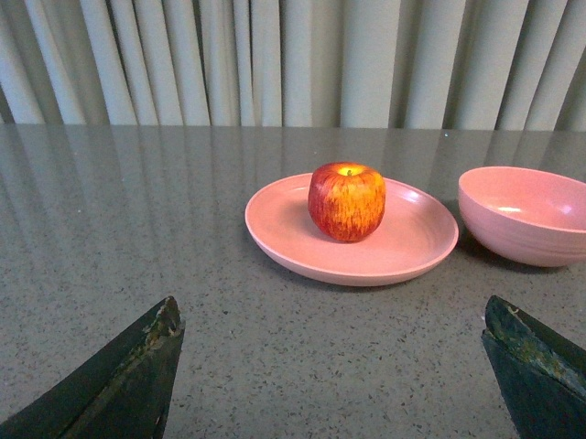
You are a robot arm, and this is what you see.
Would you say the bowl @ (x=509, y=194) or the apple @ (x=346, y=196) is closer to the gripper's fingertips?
apple

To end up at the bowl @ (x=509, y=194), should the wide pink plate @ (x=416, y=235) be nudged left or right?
right

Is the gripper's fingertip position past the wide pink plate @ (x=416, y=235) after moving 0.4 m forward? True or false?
true

